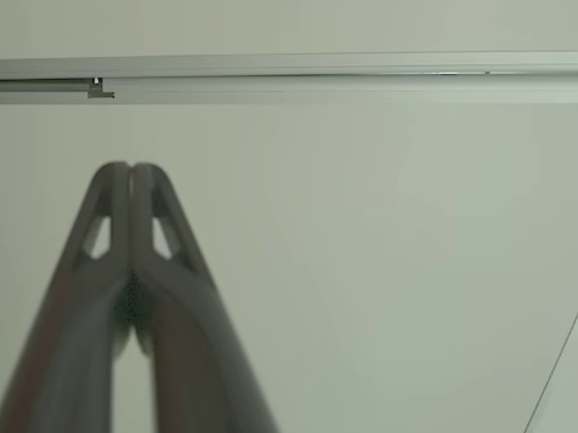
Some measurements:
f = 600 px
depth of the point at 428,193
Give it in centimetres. 95.1 cm from the camera.
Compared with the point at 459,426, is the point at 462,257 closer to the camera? Yep.
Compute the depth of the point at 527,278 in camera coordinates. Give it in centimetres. It's roughly 109.3 cm from the lens.
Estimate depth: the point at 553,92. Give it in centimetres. 88.7 cm or so.
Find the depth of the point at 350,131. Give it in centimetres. Roughly 86.2 cm from the viewpoint.
